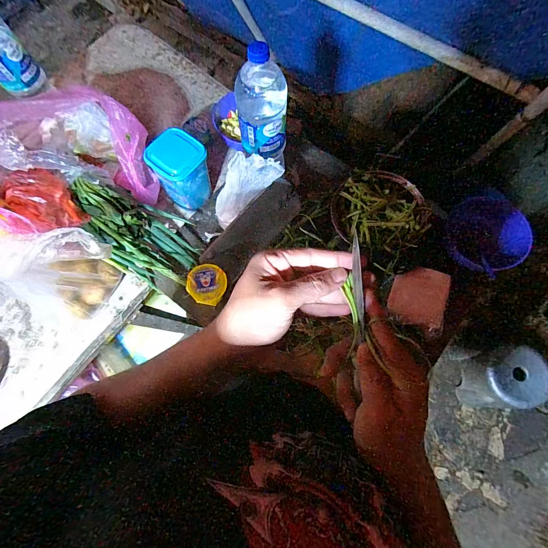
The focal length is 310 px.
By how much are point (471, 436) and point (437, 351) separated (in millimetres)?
997

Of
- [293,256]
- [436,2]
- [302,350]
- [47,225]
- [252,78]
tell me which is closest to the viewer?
[293,256]

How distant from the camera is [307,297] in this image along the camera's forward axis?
0.819 feet

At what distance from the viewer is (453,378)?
1327 mm

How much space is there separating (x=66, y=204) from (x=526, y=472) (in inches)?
69.96

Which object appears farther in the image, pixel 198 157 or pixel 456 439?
pixel 456 439

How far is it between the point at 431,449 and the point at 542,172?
1.207 m

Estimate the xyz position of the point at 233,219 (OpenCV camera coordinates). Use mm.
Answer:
(-79, -106, 591)

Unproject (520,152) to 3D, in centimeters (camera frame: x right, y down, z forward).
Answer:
(84.6, -41.7, 105.2)

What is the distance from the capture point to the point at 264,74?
467 millimetres

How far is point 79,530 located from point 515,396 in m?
1.399

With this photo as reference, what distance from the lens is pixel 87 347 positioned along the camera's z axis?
63.6 cm

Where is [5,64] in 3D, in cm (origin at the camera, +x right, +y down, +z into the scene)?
(-49.5, -38.6, 56.4)

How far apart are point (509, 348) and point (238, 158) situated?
4.129 feet

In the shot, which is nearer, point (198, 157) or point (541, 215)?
point (198, 157)

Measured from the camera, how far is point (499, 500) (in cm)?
119.0

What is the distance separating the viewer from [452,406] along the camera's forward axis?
1.304m

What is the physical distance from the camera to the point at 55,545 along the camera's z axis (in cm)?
21.8

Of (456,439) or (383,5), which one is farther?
(456,439)

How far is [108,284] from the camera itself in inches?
25.17

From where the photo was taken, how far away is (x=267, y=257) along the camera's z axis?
0.271m

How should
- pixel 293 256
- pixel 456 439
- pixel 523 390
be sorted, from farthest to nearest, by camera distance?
pixel 456 439, pixel 523 390, pixel 293 256

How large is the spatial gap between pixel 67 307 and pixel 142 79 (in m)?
0.613
